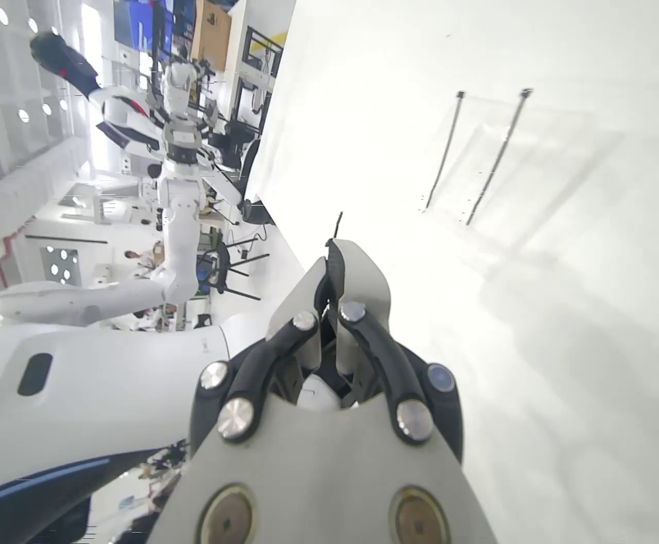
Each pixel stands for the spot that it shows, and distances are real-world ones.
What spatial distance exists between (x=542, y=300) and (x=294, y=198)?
43.2 cm

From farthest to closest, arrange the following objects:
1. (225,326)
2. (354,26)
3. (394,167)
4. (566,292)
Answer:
(225,326)
(354,26)
(394,167)
(566,292)

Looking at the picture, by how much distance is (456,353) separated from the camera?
21.0cm

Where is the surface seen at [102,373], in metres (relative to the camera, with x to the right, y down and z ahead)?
(-0.367, 0.178, 0.355)

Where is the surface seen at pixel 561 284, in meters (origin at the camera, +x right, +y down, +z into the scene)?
(0.155, 0.017, 0.160)

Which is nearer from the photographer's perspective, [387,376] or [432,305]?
[387,376]

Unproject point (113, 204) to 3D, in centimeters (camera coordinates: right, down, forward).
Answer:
(-432.5, -109.4, 441.6)

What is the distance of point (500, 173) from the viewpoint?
7.66 inches

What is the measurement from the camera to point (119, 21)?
3.491 metres

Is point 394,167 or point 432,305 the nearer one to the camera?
point 432,305

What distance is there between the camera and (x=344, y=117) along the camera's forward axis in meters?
0.375

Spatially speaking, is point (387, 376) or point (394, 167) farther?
point (394, 167)

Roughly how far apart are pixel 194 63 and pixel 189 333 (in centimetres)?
154.9

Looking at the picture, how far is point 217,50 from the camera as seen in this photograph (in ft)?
4.708

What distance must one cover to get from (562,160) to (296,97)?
53.6 cm

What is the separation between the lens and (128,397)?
35.3cm

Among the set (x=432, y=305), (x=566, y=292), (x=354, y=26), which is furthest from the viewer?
(x=354, y=26)

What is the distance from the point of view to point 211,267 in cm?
261.3

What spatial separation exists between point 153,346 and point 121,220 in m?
5.775

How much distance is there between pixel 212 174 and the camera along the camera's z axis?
179.0 centimetres

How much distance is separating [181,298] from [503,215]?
2.762 ft

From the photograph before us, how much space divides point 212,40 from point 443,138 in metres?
1.903

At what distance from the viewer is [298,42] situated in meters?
0.539
